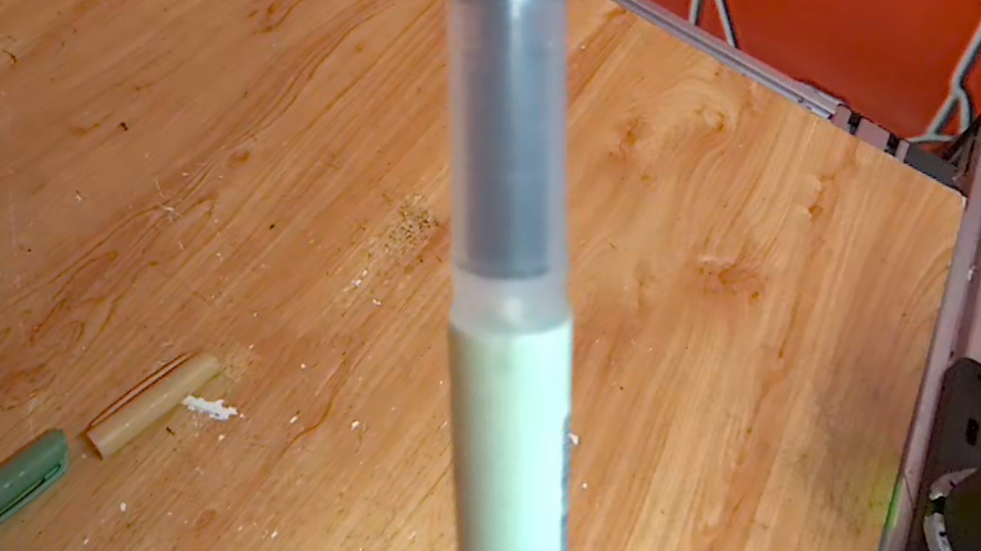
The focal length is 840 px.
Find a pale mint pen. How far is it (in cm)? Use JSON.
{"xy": [509, 345], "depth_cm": 7.7}
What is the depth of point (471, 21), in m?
0.073
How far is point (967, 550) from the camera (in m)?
0.372
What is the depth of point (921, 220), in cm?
53.0
